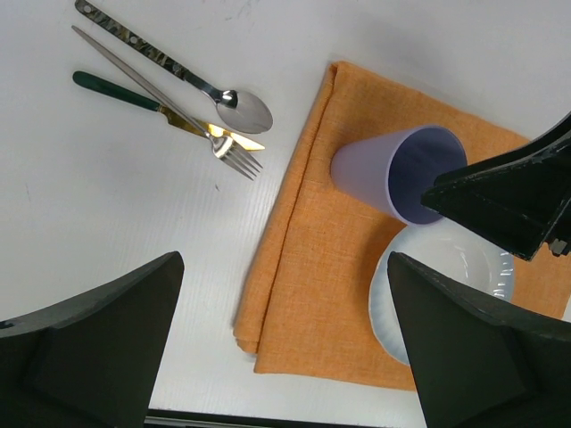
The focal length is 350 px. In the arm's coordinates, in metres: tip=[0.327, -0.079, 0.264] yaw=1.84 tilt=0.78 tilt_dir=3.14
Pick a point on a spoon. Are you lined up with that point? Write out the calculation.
Spoon: at (243, 111)
Spot straight below the gripper: (228, 204)
Gap right in the picture: about 0.016 m
Gap up in the picture: about 0.098 m
Picture right, in the arm's axes = (cos(yaw), sin(yaw)) = (cos(1.84), sin(1.84)) = (-0.266, 0.964)
Picture up, in the arm's axes = (-sin(yaw), cos(yaw)) = (-0.964, -0.266)
Move = gap right * picture right + gap up * picture up = 0.016 * (-0.266, 0.964) + 0.098 * (-0.964, -0.266) = (-0.099, -0.011) m
Target = tip + move = (0.327, -0.079) + (-0.099, -0.011) = (0.228, -0.090) m
Length of the move = sqrt((-0.099)^2 + (-0.011)^2) = 0.100 m
Lined up (within 0.02 m)? 0.100 >= 0.02, so no
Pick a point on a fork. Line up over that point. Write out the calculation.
Fork: at (227, 149)
Spot straight below the gripper: (228, 204)
Gap right in the picture: about 0.000 m
Gap up in the picture: about 0.059 m
Picture right, in the arm's axes = (cos(yaw), sin(yaw)) = (cos(1.84), sin(1.84)) = (-0.266, 0.964)
Picture up, in the arm's axes = (-sin(yaw), cos(yaw)) = (-0.964, -0.266)
Move = gap right * picture right + gap up * picture up = 0.000 * (-0.266, 0.964) + 0.059 * (-0.964, -0.266) = (-0.057, -0.016) m
Target = tip + move = (0.327, -0.079) + (-0.057, -0.016) = (0.270, -0.095) m
Length of the move = sqrt((-0.057)^2 + (-0.016)^2) = 0.059 m
Lined up before the move (within 0.02 m)? 0.059 >= 0.02, so no
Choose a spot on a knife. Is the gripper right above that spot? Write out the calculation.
Knife: at (84, 79)
Spot straight below the gripper: (228, 204)
Gap right in the picture: about -0.135 m
Gap up in the picture: about 0.124 m
Picture right, in the arm's axes = (cos(yaw), sin(yaw)) = (cos(1.84), sin(1.84)) = (-0.266, 0.964)
Picture up, in the arm's axes = (-sin(yaw), cos(yaw)) = (-0.964, -0.266)
Move = gap right * picture right + gap up * picture up = -0.135 * (-0.266, 0.964) + 0.124 * (-0.964, -0.266) = (-0.084, -0.163) m
Target = tip + move = (0.327, -0.079) + (-0.084, -0.163) = (0.243, -0.242) m
Length of the move = sqrt((-0.084)^2 + (-0.163)^2) = 0.183 m
Lined up (within 0.02 m)? 0.183 >= 0.02, so no
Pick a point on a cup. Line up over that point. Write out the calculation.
Cup: at (387, 169)
Spot straight below the gripper: (228, 204)
Gap right in the picture: about 0.112 m
Gap up in the picture: about 0.038 m
Picture right, in the arm's axes = (cos(yaw), sin(yaw)) = (cos(1.84), sin(1.84)) = (-0.266, 0.964)
Picture up, in the arm's axes = (-sin(yaw), cos(yaw)) = (-0.964, -0.266)
Move = gap right * picture right + gap up * picture up = 0.112 * (-0.266, 0.964) + 0.038 * (-0.964, -0.266) = (-0.066, 0.098) m
Target = tip + move = (0.327, -0.079) + (-0.066, 0.098) = (0.261, 0.019) m
Length of the move = sqrt((-0.066)^2 + 0.098^2) = 0.118 m
Lined up before the move (within 0.02 m)? 0.118 >= 0.02, so no
